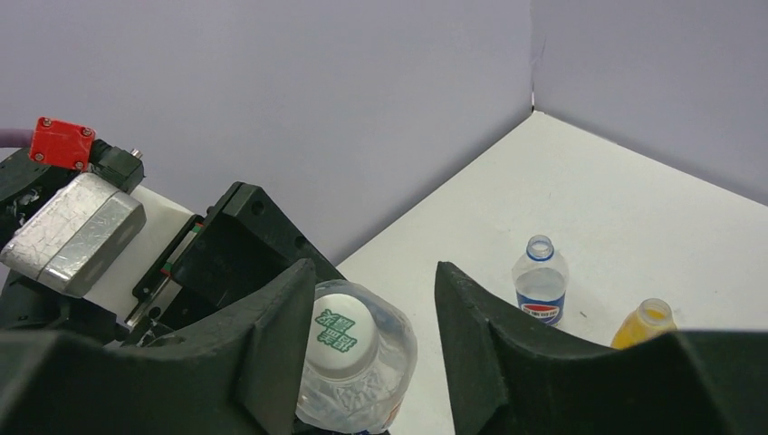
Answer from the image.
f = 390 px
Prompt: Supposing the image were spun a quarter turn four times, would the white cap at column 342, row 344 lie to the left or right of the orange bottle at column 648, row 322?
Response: left

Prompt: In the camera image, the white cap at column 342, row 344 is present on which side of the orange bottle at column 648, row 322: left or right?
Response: left

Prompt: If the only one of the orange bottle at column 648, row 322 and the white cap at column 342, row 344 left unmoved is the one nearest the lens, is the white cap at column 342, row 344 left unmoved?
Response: yes

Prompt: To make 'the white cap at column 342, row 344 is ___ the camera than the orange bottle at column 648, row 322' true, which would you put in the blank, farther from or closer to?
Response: closer to

